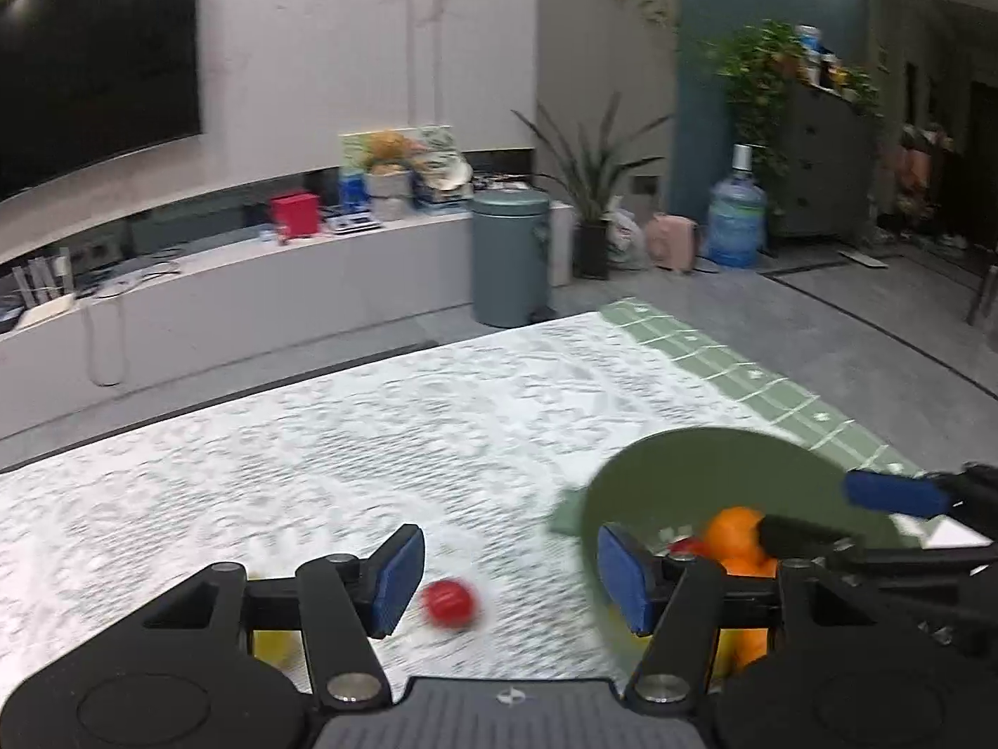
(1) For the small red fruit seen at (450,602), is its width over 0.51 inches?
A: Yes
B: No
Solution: A
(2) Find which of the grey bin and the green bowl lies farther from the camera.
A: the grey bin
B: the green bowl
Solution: A
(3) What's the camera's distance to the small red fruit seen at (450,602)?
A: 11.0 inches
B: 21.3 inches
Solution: A
